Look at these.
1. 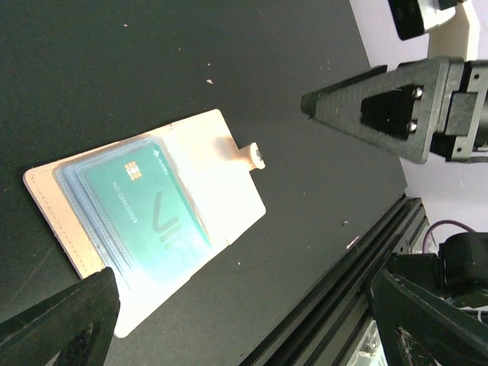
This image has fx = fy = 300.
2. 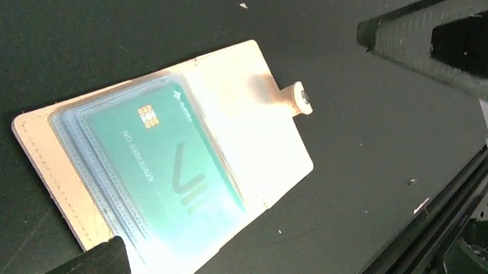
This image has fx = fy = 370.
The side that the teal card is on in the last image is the left.
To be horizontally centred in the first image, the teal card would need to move right.
